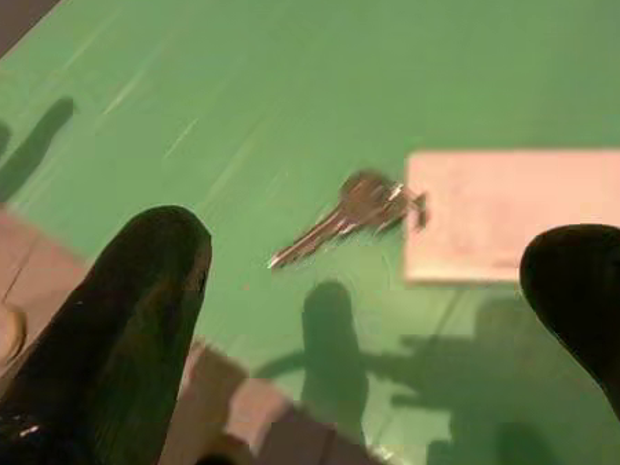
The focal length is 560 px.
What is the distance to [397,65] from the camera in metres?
0.209

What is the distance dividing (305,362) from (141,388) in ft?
0.333

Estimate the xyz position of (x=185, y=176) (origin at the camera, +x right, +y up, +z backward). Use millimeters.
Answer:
(-47, 21, -211)

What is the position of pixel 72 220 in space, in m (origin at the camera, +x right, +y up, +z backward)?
(-0.090, 0.005, -0.215)

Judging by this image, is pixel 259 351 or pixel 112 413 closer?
pixel 112 413

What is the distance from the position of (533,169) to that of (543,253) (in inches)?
3.38

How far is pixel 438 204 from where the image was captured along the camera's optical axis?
0.177 metres

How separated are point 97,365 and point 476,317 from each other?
121 millimetres

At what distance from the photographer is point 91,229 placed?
21.1cm

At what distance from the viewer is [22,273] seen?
827 millimetres

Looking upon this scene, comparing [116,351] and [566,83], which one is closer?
[116,351]

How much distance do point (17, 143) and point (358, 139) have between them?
0.485 feet

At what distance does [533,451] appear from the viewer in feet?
0.466

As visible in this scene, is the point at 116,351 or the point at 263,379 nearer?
the point at 116,351

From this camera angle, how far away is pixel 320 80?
0.707ft

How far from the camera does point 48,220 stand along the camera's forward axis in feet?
0.715

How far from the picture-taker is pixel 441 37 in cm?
20.9
